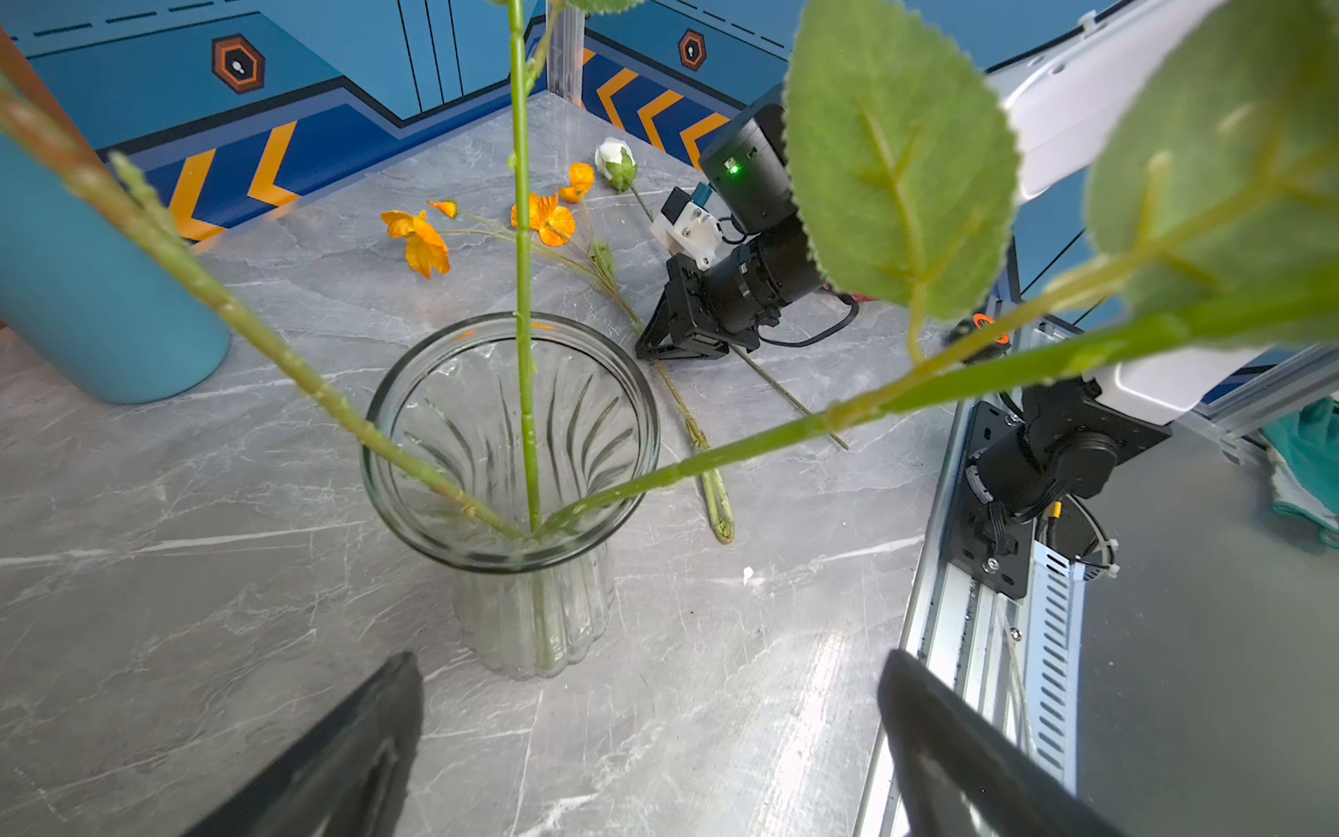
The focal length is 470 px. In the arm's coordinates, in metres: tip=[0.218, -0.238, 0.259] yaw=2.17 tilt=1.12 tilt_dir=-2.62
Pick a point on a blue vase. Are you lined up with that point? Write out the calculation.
Blue vase: pixel (95, 306)
Spot straight below the gripper: (583, 755)
Error right in the picture ≈ -0.334 m
Error up in the picture ≈ 0.218 m
Picture right, in the arm's axes = (cos(yaw), sin(yaw)) = (cos(2.17), sin(2.17)) = (-0.564, 0.826)
Picture up, in the arm's axes = (-sin(yaw), cos(yaw)) = (-0.826, -0.564)
Move = error right × picture right + error up × picture up = -0.334 × (-0.564, 0.826) + 0.218 × (-0.826, -0.564) = (0.008, -0.399) m
Target = tip + move = (0.218, -0.238) + (0.008, -0.399) = (0.226, -0.637) m
Length of the move = √(0.008² + (-0.399)²) = 0.399 m
Lined up (within 0.02 m)? 0.399 ≥ 0.02, so no
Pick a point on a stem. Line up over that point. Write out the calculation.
Stem: pixel (523, 361)
Spot straight below the gripper: (583, 755)
Error right in the picture ≈ -0.043 m
Error up in the picture ≈ 0.111 m
Picture right, in the arm's axes = (cos(yaw), sin(yaw)) = (cos(2.17), sin(2.17)) = (-0.564, 0.826)
Picture up, in the arm's axes = (-sin(yaw), cos(yaw)) = (-0.826, -0.564)
Move = error right × picture right + error up × picture up = -0.043 × (-0.564, 0.826) + 0.111 × (-0.826, -0.564) = (-0.067, -0.098) m
Target = tip + move = (0.218, -0.238) + (-0.067, -0.098) = (0.151, -0.336) m
Length of the move = √((-0.067)² + (-0.098)²) = 0.119 m
Lined up before moving (within 0.02 m)? 0.119 ≥ 0.02, so no
